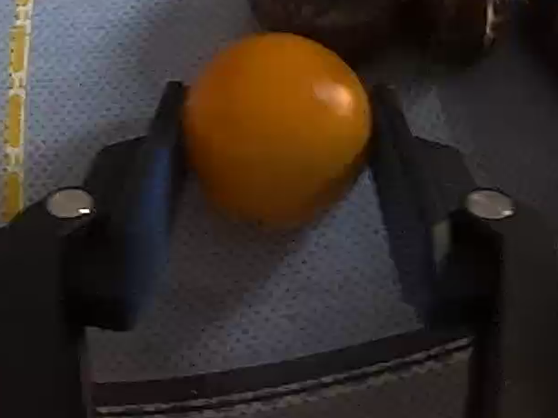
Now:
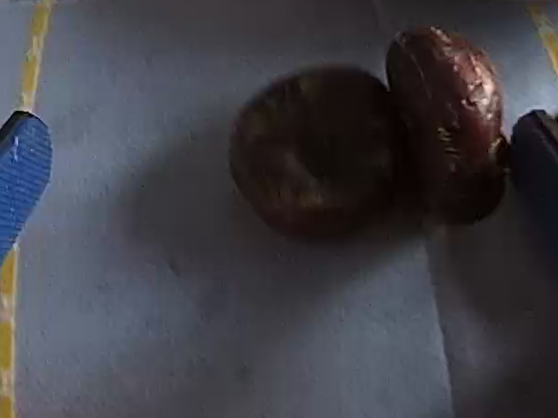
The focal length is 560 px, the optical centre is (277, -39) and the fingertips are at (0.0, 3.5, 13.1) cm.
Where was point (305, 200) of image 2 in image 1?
[323, 17]
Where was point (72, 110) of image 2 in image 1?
out of view
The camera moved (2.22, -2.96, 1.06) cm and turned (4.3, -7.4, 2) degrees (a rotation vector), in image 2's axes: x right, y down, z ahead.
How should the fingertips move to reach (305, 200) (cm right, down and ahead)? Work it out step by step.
Same point in image 1: (323, 17)
Lens distortion: too large to triangulate
Depth by eye: about 11.0 cm
Right of the camera: about 0.6 cm
Down from the camera: about 5.0 cm
Offset = (right, down, depth) - fingertips = (0.6, 5.0, 11.0) - (0.0, 3.5, 13.1) = (0.6, 1.5, -2.1) cm
Would the fingertips close on that exact spot? yes
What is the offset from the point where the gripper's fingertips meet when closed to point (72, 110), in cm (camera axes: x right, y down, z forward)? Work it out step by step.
Same point in image 1: out of view, so can't triangulate
Depth by eye: about 14.9 cm
Right of the camera: about -5.9 cm
Down from the camera: about 4.3 cm
Offset = (right, down, depth) - fingertips = (-5.9, 4.3, 14.9) - (0.0, 3.5, 13.1) = (-5.9, 0.8, 1.8) cm
Would the fingertips close on that exact spot? no
